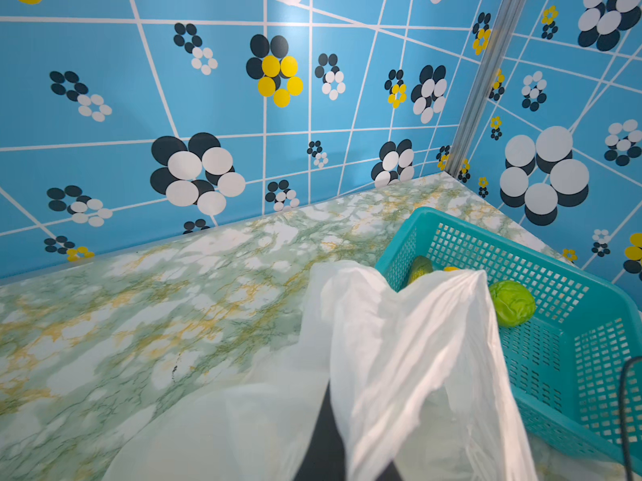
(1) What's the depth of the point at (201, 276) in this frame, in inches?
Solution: About 19.9 in from the camera.
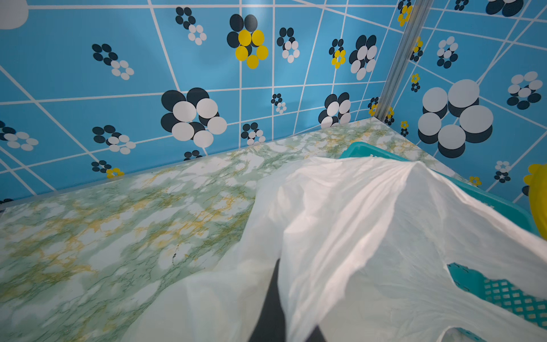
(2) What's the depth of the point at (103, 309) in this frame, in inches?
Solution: About 11.9 in from the camera.
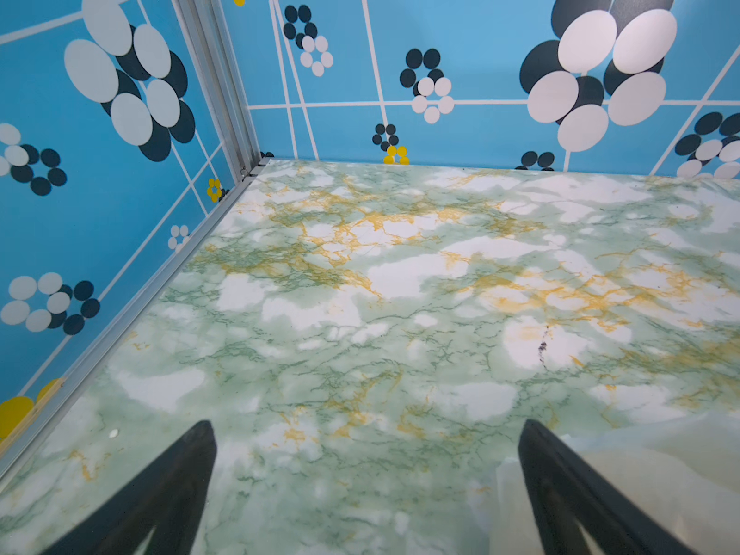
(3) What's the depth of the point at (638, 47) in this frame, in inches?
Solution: About 12.9 in from the camera.
